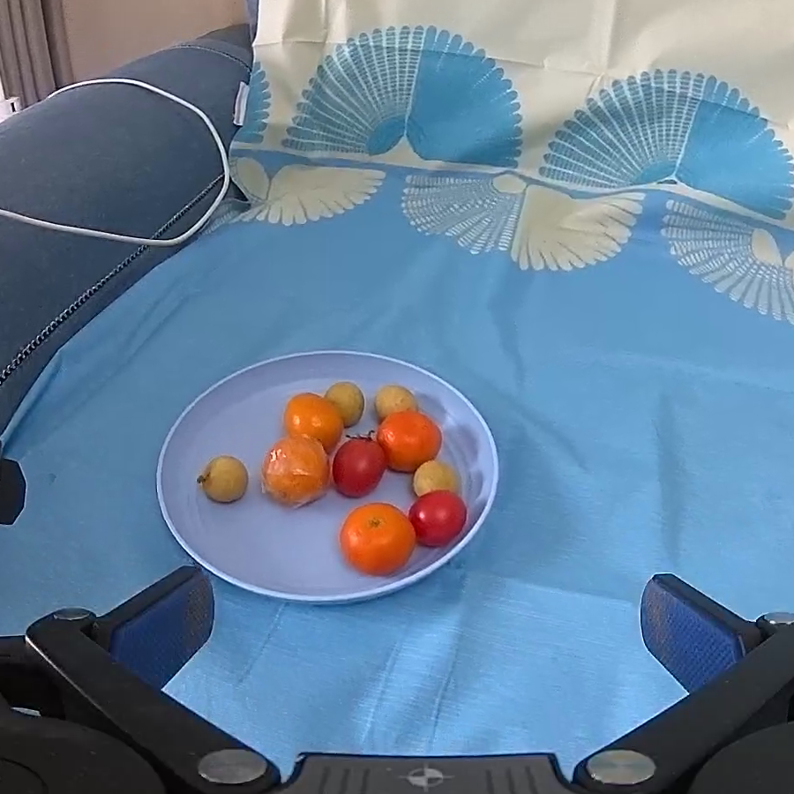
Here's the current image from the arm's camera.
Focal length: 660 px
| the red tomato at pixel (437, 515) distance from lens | 34 centimetres |
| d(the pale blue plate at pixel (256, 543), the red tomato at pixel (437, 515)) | 10 centimetres |
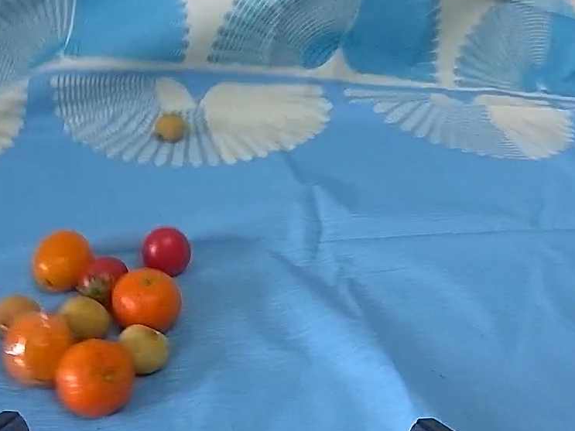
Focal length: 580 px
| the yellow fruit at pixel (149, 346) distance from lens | 29 centimetres |
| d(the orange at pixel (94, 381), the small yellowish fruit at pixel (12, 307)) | 8 centimetres |
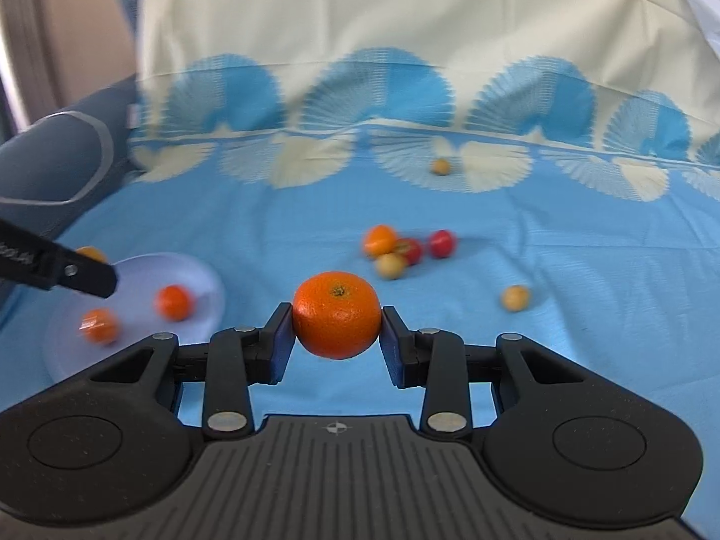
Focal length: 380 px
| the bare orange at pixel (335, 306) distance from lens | 12 centimetres |
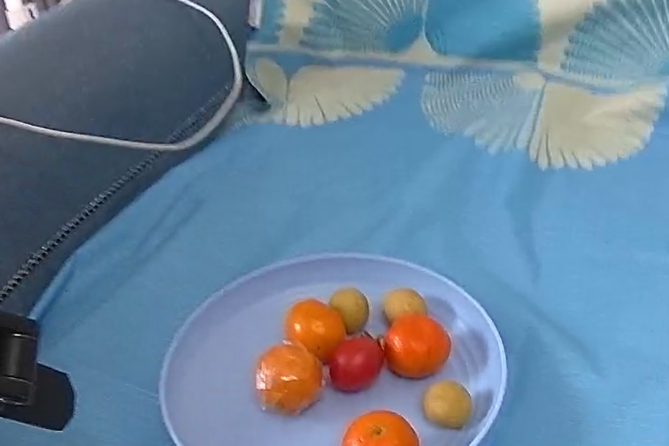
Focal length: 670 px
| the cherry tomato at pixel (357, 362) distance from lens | 36 centimetres |
